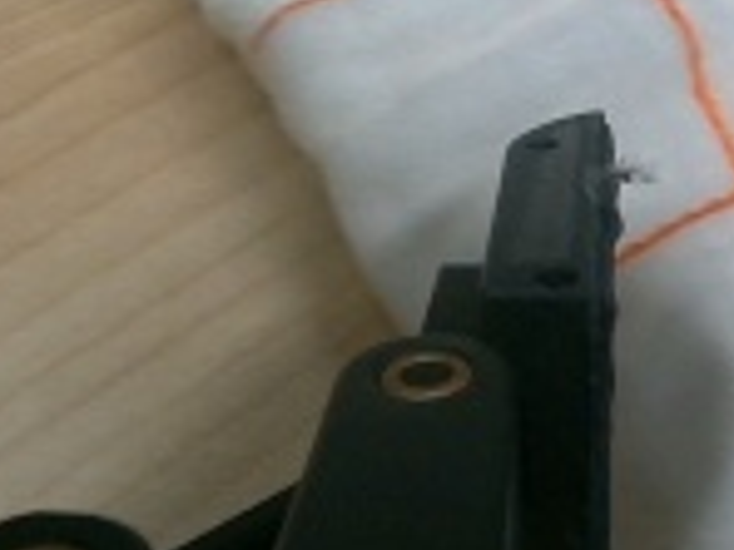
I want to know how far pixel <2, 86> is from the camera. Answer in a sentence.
Pixel <2, 86> is at a depth of 140 millimeters.

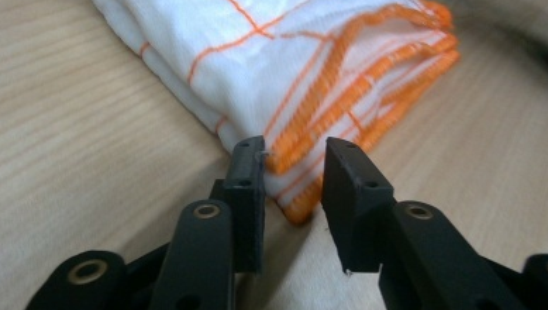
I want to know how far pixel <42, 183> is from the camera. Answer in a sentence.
Pixel <42, 183> is at a depth of 90 millimeters.

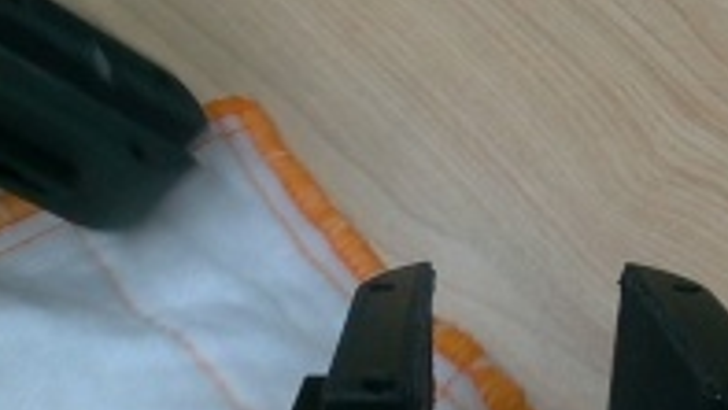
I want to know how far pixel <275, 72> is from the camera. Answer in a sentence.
Pixel <275, 72> is at a depth of 199 millimeters.

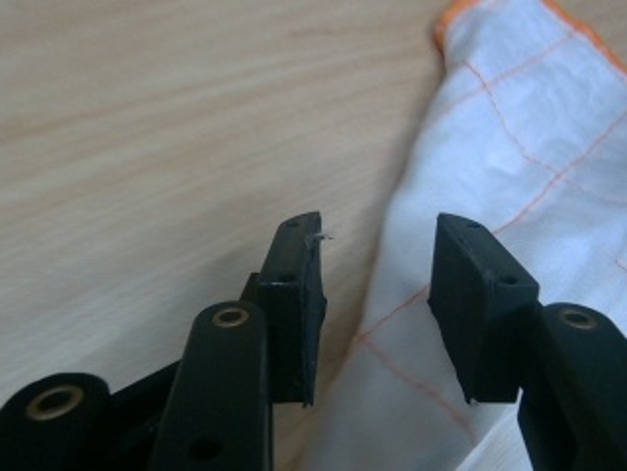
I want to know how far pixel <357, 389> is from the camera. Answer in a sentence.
Pixel <357, 389> is at a depth of 118 millimeters.

